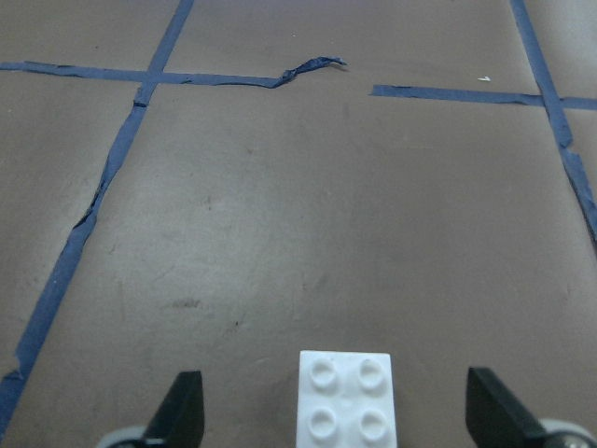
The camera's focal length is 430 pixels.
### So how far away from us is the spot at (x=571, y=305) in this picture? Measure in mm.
182 millimeters

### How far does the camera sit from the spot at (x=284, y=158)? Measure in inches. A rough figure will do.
9 inches

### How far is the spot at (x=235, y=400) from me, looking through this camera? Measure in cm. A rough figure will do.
16 centimeters

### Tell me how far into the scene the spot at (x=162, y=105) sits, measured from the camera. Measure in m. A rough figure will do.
0.25 meters

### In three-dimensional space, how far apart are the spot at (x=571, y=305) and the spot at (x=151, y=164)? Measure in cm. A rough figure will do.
21 centimeters

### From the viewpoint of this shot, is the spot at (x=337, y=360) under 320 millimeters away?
yes

